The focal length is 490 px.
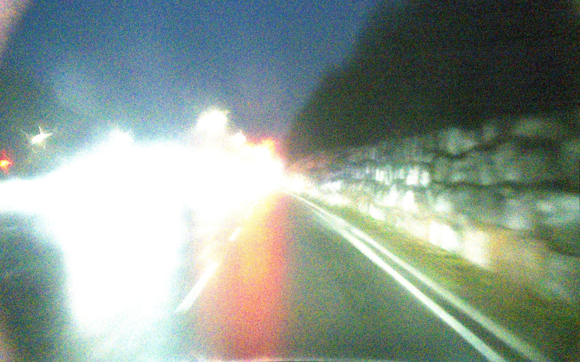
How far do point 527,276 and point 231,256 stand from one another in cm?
512

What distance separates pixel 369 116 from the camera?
101ft

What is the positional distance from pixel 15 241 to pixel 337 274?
302 inches

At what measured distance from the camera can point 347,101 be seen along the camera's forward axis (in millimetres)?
37028

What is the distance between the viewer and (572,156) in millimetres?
5766

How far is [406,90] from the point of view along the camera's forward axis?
23254mm

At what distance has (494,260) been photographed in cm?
721

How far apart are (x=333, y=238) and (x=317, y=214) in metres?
7.71

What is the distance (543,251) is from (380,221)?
8221 mm

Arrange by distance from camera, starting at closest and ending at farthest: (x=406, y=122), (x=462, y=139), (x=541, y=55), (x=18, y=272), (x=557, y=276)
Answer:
(x=557, y=276), (x=18, y=272), (x=462, y=139), (x=541, y=55), (x=406, y=122)

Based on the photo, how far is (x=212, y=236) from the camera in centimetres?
1231

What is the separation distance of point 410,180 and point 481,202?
4900 mm

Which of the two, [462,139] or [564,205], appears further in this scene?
[462,139]

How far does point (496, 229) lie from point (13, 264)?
309 inches

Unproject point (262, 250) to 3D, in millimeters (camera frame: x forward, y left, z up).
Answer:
(9982, 655, -1417)

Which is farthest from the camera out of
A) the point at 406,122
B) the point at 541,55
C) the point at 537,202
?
the point at 406,122

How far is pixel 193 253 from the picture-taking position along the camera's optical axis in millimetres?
9407

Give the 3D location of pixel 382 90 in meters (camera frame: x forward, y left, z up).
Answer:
(30.41, -5.48, 5.24)

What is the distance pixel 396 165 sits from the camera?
48.5 ft

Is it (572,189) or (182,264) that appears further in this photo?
(182,264)

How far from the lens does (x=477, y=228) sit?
805 cm

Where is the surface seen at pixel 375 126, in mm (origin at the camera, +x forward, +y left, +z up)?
(29930, -4947, 3007)

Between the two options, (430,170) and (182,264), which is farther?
(430,170)
